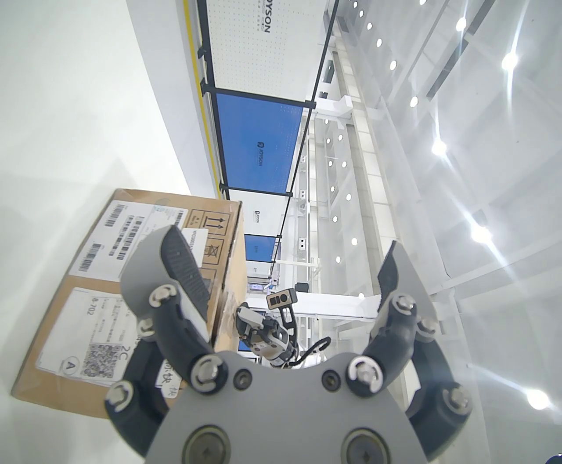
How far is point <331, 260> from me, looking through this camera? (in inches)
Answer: It's 290.1 in away.
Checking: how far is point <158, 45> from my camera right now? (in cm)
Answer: The camera is 123.4 cm from point <158, 45>.
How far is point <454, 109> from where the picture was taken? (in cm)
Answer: The camera is 417.8 cm from point <454, 109>.
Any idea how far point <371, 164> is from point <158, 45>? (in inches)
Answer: My estimate is 239.0 in.
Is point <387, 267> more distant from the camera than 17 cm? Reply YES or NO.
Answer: NO
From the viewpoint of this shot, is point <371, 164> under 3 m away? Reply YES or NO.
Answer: NO
